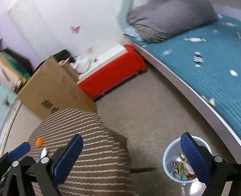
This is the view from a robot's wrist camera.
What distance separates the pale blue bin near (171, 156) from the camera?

The camera sees the pale blue bin near (171, 156) at a depth of 24 inches.

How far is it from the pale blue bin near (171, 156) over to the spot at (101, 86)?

The estimated distance from the spot at (101, 86) to the pale blue bin near (171, 156) is 43 inches.

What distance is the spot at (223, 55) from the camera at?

By my estimate, the spot at (223, 55) is 20 inches from the camera.

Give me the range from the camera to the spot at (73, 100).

The spot at (73, 100) is at a depth of 42 inches.

